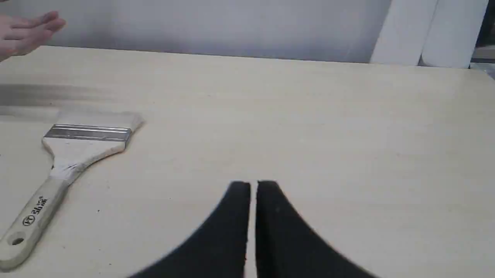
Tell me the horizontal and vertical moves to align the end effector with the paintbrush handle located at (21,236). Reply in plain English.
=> For the TCP to aim directly at the paintbrush handle located at (21,236), the required in-plane correction is 19 centimetres to the left and 12 centimetres down.
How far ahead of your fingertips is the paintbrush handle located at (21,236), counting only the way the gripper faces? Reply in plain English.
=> The approach depth from the fingertips to the paintbrush handle located at (21,236) is about 13 centimetres.
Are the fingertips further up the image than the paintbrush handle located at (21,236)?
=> Yes.
